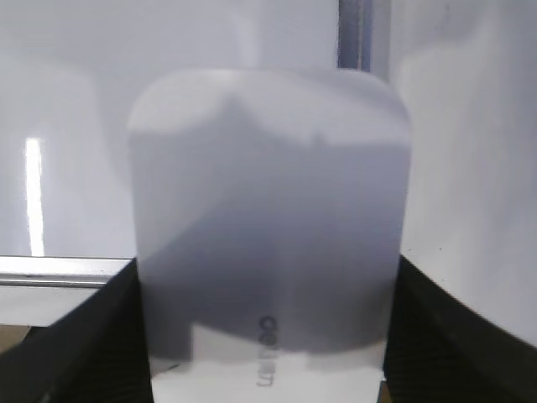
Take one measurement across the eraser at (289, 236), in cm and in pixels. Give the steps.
Real size ≈ 6.1 cm
Endpoints: (137, 236), (399, 236)
Apparent size = 399 - 137 = 262 px
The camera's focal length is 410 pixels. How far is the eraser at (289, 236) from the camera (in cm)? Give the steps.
Depth = focal length · real size / apparent size = 410 · 6.1 / 262 = 9.5 cm
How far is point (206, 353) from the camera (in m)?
0.10
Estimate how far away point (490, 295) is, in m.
0.25
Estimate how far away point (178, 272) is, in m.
0.10
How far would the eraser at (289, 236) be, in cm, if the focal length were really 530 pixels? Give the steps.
Depth = focal length · real size / apparent size = 530 · 6.1 / 262 = 12.3 cm
